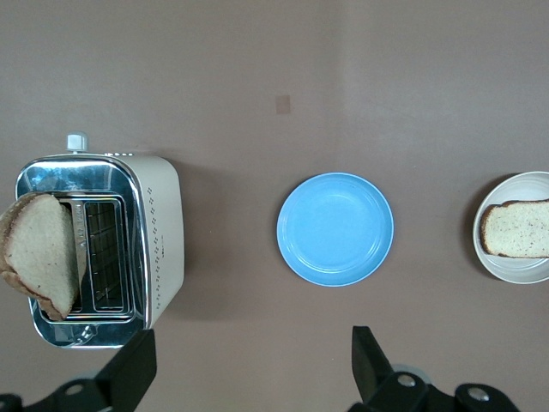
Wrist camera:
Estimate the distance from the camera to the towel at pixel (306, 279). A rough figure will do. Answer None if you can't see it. None
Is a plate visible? yes
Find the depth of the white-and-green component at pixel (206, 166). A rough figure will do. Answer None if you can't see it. None
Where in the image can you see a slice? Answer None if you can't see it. (519, 229)
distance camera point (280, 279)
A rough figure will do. 60 cm
